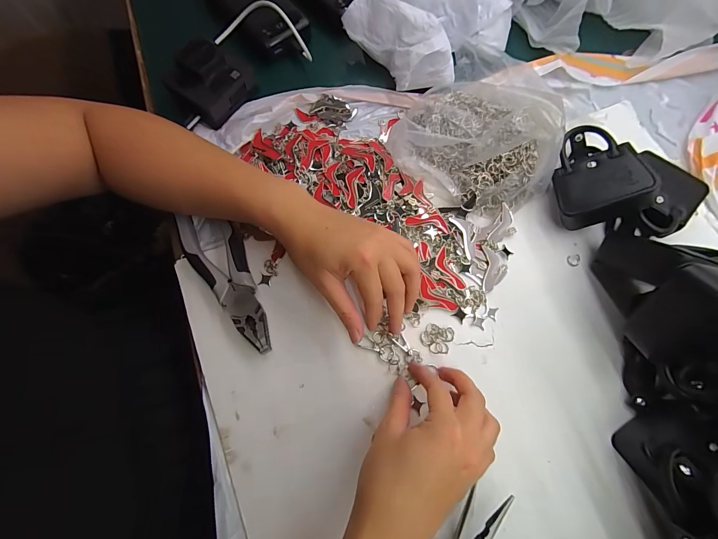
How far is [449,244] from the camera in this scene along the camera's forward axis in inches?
13.12

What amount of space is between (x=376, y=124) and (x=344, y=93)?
0.185ft

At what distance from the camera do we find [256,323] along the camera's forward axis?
296mm

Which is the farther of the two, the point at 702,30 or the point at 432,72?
the point at 702,30

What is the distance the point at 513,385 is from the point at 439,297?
4.16 inches

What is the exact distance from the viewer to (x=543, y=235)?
345 millimetres

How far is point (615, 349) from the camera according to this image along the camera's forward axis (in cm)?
31.1

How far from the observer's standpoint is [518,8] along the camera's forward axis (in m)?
0.413

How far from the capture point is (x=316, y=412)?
29.1 cm

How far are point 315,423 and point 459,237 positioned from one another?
0.229 metres

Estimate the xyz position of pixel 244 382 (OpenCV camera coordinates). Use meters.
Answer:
(-0.107, 0.105, 0.297)

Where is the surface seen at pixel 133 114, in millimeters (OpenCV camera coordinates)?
(-205, -140, 290)

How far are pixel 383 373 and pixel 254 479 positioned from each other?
142mm

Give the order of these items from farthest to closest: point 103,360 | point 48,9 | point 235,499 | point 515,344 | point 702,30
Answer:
1. point 48,9
2. point 702,30
3. point 103,360
4. point 515,344
5. point 235,499

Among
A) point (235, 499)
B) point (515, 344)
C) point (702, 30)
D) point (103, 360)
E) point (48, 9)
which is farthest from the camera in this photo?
point (48, 9)

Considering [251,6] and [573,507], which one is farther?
[251,6]

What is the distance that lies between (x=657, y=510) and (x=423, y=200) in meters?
0.349

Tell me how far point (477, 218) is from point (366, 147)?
14.9cm

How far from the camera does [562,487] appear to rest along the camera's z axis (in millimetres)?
281

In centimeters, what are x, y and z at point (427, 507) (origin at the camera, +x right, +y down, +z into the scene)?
(4.3, 15.1, 20.4)

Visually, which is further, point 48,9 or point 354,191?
point 48,9

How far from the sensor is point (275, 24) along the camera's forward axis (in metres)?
0.388

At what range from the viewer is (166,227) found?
1.739 feet
